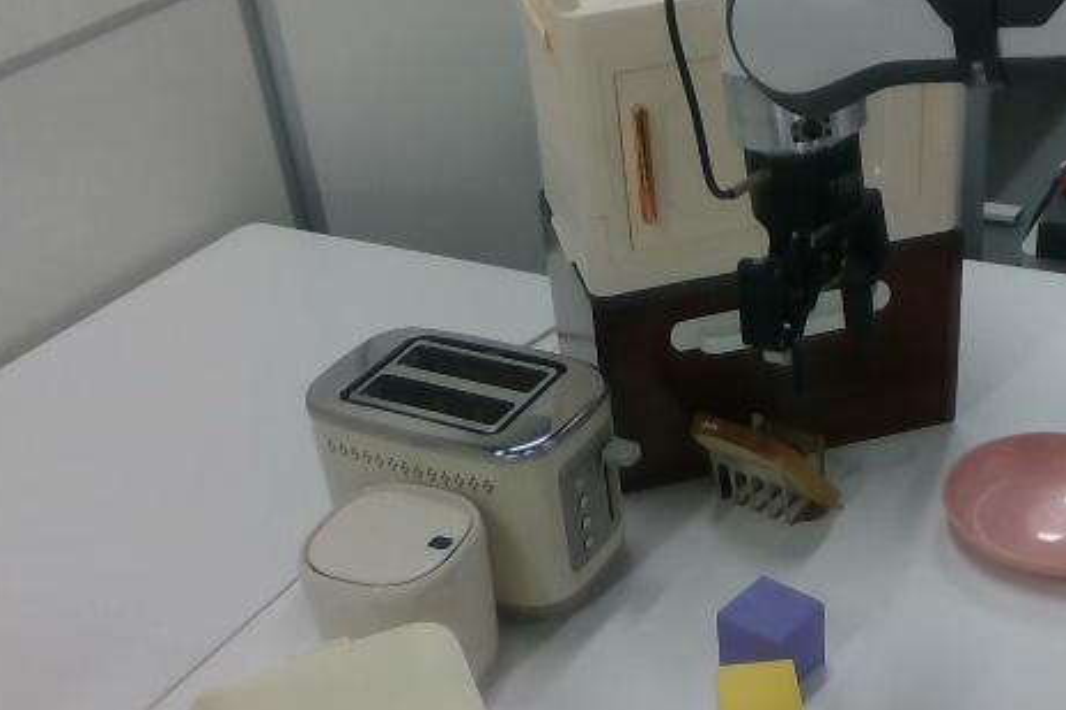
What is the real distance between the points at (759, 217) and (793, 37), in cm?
21.2
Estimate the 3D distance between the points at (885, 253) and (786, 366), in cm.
12.9
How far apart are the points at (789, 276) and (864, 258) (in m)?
0.068
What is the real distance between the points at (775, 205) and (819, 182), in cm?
3.2
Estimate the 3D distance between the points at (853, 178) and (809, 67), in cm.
18.3
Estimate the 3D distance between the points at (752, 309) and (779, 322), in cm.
2.0
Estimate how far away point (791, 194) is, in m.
0.888
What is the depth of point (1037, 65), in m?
0.667
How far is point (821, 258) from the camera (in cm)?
91.7
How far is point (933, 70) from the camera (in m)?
0.694
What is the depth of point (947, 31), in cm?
67.8
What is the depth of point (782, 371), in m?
0.935
